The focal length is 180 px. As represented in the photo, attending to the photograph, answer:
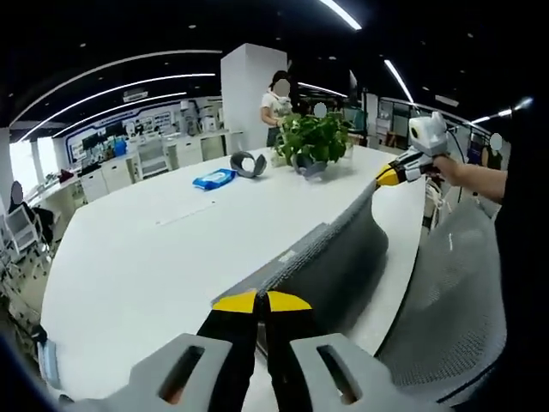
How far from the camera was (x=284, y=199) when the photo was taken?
1.956 ft

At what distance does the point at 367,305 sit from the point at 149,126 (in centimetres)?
675.0

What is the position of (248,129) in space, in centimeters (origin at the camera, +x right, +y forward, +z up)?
(-36.2, 320.4, 150.4)

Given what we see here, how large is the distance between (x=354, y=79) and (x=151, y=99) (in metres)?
6.097

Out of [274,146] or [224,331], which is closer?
[224,331]

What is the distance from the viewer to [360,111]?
1699 mm

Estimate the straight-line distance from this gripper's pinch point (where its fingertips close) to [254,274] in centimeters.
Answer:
21.5

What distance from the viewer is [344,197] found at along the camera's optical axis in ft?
1.960

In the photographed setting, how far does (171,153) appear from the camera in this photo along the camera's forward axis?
2.429 meters

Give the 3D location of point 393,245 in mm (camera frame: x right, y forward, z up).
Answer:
(316, 370, -91)

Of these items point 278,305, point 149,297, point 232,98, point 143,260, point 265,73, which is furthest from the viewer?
point 232,98

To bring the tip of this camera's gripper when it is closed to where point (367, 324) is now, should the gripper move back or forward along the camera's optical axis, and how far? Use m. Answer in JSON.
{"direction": "forward", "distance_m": 0.089}

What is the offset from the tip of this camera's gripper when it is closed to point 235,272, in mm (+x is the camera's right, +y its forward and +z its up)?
(-59, 207, -72)

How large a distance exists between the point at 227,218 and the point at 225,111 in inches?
154.19

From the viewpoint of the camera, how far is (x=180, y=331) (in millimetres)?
212

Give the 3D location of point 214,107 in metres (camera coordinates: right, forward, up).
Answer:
(-1.777, 5.200, 3.354)

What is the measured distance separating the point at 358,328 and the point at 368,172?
858 millimetres

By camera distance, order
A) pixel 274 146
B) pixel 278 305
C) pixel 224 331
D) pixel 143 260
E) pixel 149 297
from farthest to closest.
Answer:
pixel 274 146
pixel 143 260
pixel 149 297
pixel 278 305
pixel 224 331

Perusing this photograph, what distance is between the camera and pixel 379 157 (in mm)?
1222

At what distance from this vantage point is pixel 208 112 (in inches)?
209.61

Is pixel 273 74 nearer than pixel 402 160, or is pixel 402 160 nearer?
pixel 402 160

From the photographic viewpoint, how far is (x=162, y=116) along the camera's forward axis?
4876mm

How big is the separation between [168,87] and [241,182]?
633.4cm

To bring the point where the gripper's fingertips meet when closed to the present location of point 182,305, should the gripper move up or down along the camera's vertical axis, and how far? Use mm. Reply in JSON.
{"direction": "down", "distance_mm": 117}

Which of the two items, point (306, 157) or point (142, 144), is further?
point (142, 144)

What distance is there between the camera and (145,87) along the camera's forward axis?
13.144 ft

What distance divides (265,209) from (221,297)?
1.035 feet
